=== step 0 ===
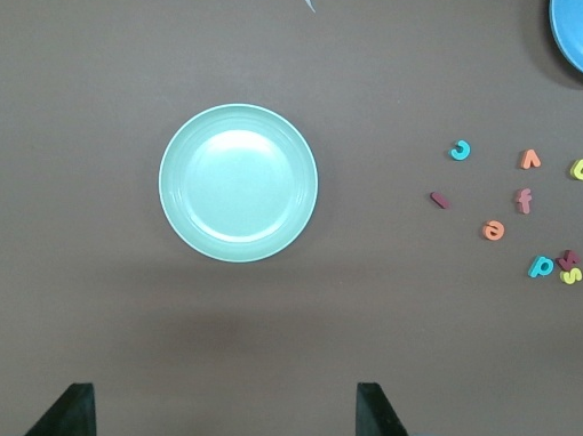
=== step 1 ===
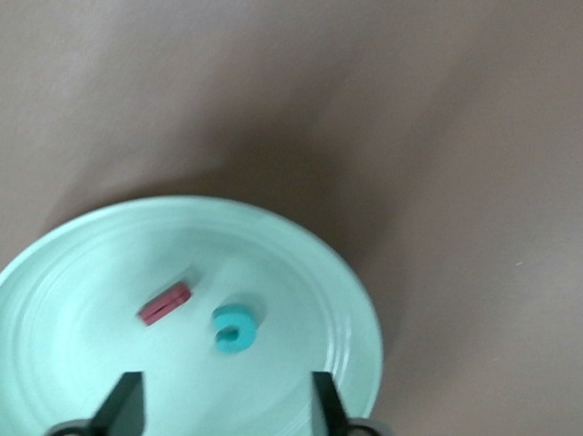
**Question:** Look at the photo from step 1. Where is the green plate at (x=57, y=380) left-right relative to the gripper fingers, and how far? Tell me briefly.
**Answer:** Looks like 9.0 centimetres to the left.

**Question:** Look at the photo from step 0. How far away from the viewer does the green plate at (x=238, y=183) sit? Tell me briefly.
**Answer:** Depth: 57.0 centimetres.

